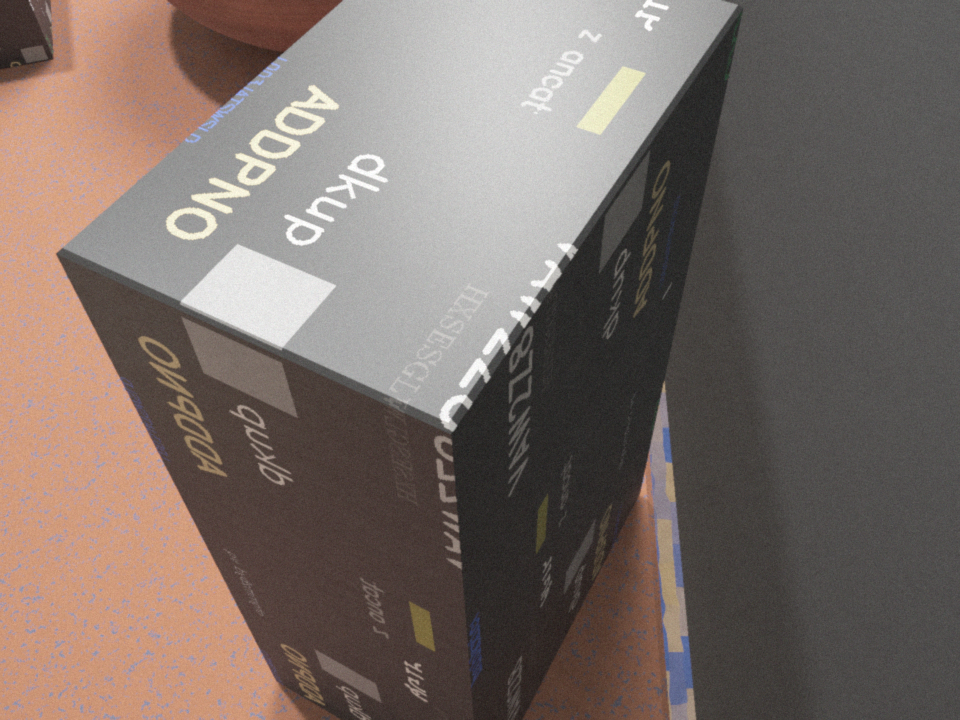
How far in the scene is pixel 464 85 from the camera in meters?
0.149

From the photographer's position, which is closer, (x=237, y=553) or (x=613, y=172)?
(x=613, y=172)

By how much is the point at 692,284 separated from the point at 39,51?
2.634 ft

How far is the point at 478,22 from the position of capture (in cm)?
16.0

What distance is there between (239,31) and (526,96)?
272 mm

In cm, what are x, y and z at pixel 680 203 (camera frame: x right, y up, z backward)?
(3.7, 2.9, -17.7)

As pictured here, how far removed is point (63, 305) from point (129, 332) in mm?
225

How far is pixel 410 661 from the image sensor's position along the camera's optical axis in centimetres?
18.1

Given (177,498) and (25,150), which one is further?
(25,150)

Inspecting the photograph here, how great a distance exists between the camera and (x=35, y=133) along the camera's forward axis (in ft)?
1.308

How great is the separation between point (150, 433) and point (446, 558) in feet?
0.193

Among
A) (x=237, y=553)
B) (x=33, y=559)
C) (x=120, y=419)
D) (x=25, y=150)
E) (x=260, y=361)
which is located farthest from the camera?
(x=25, y=150)

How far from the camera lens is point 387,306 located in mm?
121

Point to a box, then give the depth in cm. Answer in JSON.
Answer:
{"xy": [419, 329], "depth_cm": 11.9}

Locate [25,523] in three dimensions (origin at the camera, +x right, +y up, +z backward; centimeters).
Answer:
(-13.4, -4.8, -28.6)

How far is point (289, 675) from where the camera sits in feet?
0.791

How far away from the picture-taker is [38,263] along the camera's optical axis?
1.155ft

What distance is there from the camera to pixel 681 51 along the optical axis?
0.154m
